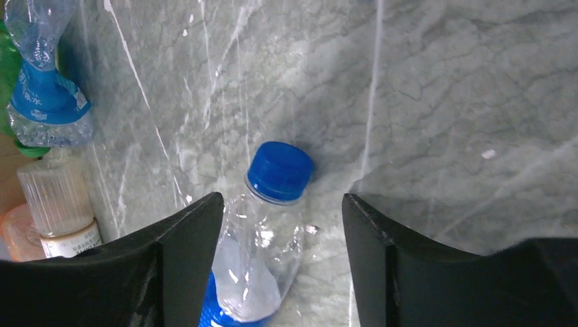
What depth would a depth sensor at the camera report for point (487, 253)? A rough figure will do.
=> approx. 12 cm
What is the true 3D distance from point (81, 88) to point (504, 76)? A rough figure will do.
=> approx. 34 cm
What is the distance between the camera and point (554, 38)? A rough figure will do.
=> approx. 9 cm
